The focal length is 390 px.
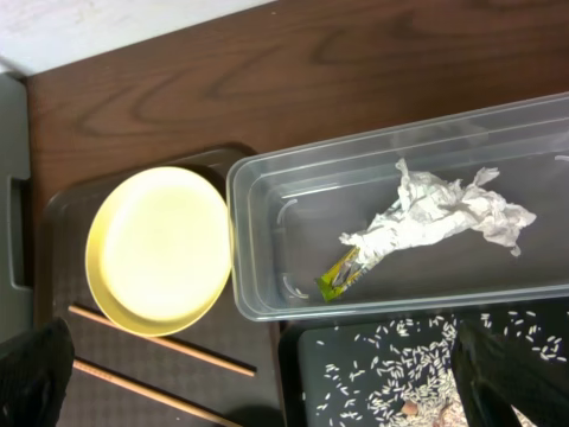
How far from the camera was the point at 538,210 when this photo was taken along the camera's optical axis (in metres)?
0.349

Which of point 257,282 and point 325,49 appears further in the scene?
point 325,49

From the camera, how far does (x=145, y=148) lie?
470 millimetres

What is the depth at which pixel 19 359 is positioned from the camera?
0.068 meters

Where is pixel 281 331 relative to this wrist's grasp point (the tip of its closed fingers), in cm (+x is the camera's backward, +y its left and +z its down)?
(-28.7, -0.3, 8.2)

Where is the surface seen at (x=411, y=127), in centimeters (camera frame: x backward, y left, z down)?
(-30.6, -9.9, -6.7)

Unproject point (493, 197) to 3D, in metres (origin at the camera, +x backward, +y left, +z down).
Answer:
(-0.327, -0.171, -0.013)

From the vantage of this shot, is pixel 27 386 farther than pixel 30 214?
No

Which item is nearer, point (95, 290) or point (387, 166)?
point (387, 166)

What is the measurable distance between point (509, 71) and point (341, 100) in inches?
6.31

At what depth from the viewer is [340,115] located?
417 mm

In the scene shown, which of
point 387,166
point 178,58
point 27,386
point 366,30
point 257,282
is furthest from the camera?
point 178,58

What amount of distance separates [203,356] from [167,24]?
1.341ft

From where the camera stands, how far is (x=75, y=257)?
1.507 feet

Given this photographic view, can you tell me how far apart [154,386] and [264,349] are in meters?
0.130

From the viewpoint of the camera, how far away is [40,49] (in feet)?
1.638

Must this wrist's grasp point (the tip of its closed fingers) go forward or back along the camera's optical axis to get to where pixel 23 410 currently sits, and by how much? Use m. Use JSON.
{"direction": "back", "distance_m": 0.022}

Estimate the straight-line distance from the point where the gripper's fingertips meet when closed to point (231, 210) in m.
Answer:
0.226

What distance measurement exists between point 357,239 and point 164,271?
222mm

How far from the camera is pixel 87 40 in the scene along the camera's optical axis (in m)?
0.494

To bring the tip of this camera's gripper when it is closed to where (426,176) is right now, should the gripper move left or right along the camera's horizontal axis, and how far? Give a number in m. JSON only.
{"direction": "right", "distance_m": 0.125}

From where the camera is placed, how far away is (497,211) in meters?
0.329

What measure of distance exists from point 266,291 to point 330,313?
2.32 inches

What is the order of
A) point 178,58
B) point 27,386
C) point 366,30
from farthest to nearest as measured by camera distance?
point 178,58 > point 366,30 > point 27,386

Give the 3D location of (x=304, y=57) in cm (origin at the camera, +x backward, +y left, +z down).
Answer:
(-44.3, -2.2, -17.9)

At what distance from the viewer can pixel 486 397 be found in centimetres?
8.9

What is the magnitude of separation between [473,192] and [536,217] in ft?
0.223
